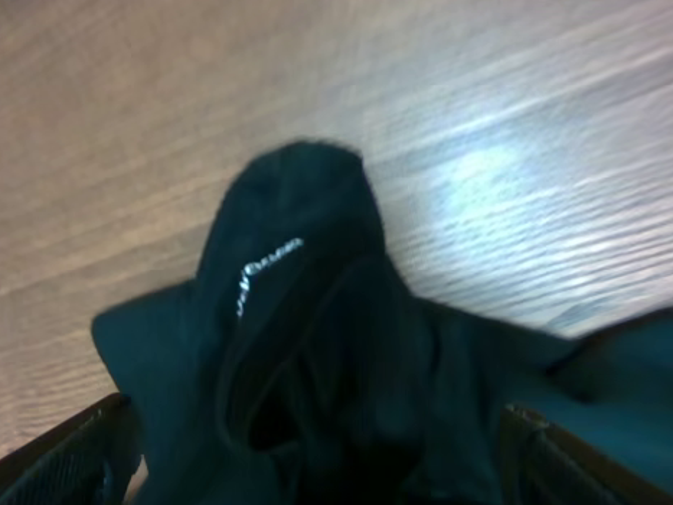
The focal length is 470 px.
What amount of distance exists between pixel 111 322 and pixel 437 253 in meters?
0.180

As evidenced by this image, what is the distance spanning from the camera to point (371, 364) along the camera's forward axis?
214 mm

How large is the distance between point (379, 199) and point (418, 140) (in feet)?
0.112

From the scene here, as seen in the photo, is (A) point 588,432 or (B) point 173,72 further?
(B) point 173,72

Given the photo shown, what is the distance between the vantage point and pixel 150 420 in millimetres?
247

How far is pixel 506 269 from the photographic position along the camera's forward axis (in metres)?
0.226

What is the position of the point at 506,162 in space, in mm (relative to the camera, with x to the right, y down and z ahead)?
(80, -43, 224)

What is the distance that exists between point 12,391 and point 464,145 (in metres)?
0.292

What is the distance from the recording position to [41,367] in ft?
0.873

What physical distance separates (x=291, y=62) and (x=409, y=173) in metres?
0.083

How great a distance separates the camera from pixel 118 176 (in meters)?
0.255

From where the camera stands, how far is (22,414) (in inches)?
10.60

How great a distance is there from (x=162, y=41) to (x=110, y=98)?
0.043 metres

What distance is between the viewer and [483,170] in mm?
226

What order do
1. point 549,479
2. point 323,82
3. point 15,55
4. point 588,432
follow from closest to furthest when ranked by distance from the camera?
1. point 549,479
2. point 588,432
3. point 323,82
4. point 15,55

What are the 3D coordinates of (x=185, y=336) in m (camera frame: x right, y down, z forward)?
(-0.080, 0.044, 0.243)

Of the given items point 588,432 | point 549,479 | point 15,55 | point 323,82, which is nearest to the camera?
point 549,479

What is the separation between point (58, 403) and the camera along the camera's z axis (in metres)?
0.265

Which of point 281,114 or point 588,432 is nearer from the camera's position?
point 588,432

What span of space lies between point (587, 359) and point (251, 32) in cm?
22.9

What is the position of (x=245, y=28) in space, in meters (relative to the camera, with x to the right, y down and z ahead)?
(-0.047, -0.117, 0.241)

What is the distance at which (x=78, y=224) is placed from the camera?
0.851ft

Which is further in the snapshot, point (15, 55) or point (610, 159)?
point (15, 55)
